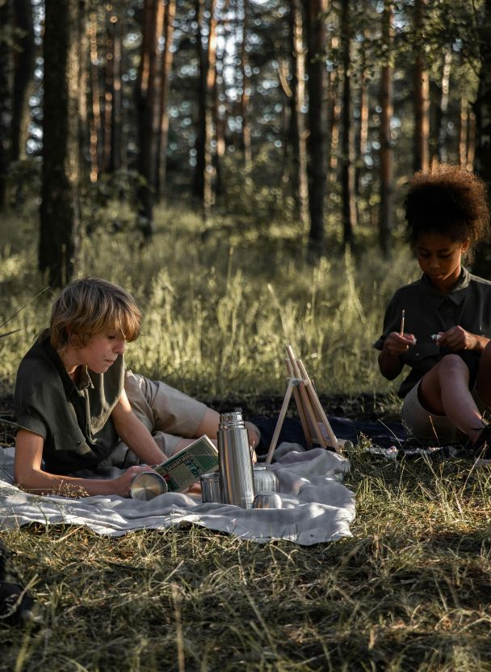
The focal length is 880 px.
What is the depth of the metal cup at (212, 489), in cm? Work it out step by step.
Endpoints: (208, 473), (212, 503)
True size ~ 12.1 cm
Apparent size = sqrt((212 - 208)**2 + (503 - 473)**2) = 30 px
Distance = focal length * true size / apparent size = 880 * 12.1 / 30 = 354.9 cm
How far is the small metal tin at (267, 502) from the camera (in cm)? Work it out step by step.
Endpoints: (253, 502), (282, 501)
True size ~ 11.1 cm
Apparent size = sqrt((282 - 253)**2 + (502 - 501)**2) = 29 px
Distance = focal length * true size / apparent size = 880 * 11.1 / 29 = 336.8 cm
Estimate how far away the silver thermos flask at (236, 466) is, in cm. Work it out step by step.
Endpoints: (234, 411), (241, 507)
True size ~ 37.2 cm
Apparent size = sqrt((241 - 234)**2 + (507 - 411)**2) = 96 px
Distance = focal length * true size / apparent size = 880 * 37.2 / 96 = 341.0 cm
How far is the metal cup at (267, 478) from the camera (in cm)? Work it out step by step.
Endpoints: (263, 464), (263, 494)
True size ~ 12.6 cm
Apparent size = 494 - 464 = 30 px
Distance = focal length * true size / apparent size = 880 * 12.6 / 30 = 369.6 cm
